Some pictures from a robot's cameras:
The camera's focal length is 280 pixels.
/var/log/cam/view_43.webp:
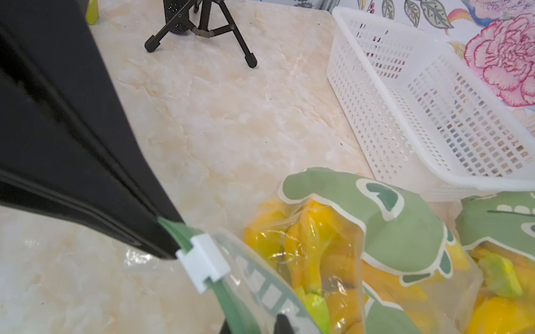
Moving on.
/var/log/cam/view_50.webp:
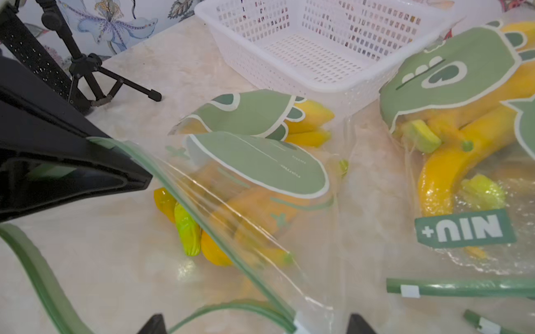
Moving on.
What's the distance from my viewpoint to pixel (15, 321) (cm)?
27.4 cm

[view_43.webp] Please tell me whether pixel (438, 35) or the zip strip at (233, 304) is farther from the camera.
pixel (438, 35)

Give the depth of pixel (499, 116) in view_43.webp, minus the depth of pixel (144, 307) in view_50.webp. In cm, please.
18.9 cm

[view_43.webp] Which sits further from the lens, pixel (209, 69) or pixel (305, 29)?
pixel (305, 29)

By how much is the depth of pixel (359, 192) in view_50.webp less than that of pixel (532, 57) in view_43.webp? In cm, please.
11.1 cm

